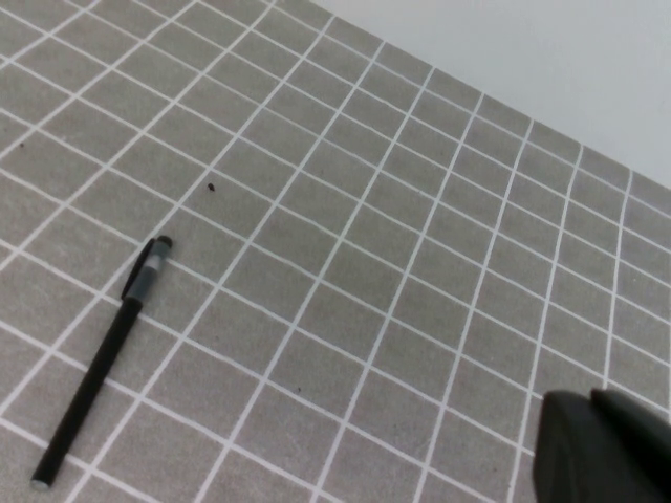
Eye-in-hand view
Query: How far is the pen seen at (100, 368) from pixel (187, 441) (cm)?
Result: 5.7 centimetres.
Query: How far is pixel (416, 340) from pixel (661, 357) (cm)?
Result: 18.7 centimetres.
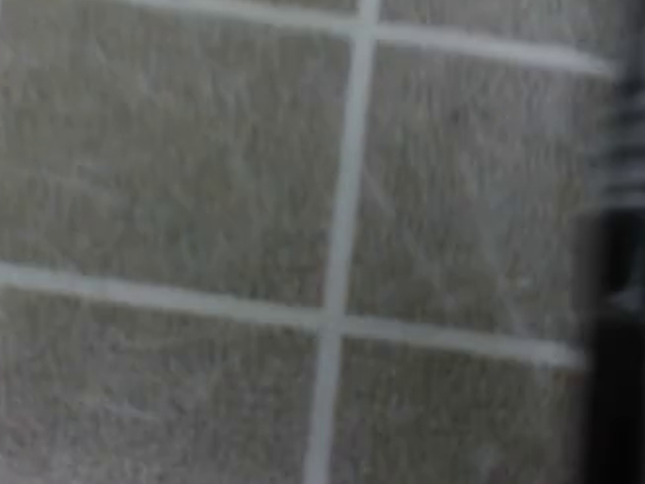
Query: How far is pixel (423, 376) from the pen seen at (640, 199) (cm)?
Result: 3.4 centimetres.
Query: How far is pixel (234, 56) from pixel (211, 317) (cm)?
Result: 3.3 centimetres.
